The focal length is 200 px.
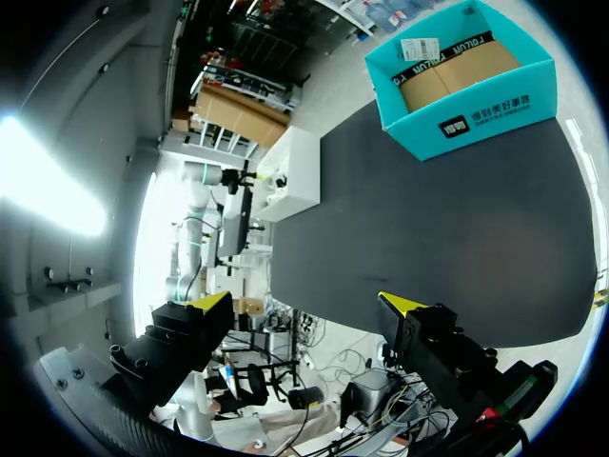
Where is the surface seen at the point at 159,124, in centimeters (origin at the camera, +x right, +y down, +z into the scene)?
(-366.2, -250.5, 357.8)

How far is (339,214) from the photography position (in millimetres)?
640

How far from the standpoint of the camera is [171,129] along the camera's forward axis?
408.7 centimetres

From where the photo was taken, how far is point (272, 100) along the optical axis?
3.08 meters

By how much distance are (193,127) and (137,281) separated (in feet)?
12.43

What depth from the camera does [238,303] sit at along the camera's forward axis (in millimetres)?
2971

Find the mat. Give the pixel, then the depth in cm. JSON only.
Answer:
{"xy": [447, 228], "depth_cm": 33.8}

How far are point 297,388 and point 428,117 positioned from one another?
2.57 metres

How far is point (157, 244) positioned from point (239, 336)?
320.2 centimetres

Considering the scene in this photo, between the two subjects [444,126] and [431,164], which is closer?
[444,126]

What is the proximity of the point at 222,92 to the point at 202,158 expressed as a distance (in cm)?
233.4

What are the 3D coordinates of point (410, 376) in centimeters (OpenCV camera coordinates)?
(59.8, 86.9, 78.9)

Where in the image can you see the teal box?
(457, 81)

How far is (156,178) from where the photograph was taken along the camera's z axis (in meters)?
3.81

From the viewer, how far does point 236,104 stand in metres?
2.89

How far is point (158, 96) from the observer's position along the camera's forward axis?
9.067ft

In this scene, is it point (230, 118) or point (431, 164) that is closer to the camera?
point (431, 164)

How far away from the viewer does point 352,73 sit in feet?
6.48

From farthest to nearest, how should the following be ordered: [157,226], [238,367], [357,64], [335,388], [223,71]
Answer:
[157,226] > [223,71] > [238,367] > [357,64] > [335,388]
